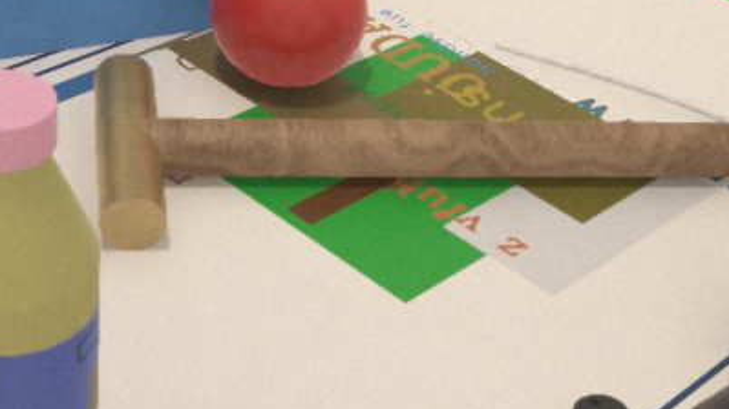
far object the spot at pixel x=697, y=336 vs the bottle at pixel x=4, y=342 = spot at pixel x=697, y=336
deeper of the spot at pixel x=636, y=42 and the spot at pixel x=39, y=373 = spot at pixel x=636, y=42
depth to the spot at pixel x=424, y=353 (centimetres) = 59.9
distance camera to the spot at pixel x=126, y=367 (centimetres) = 57.5
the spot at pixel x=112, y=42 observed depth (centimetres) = 76.0
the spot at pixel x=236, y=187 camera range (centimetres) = 67.4
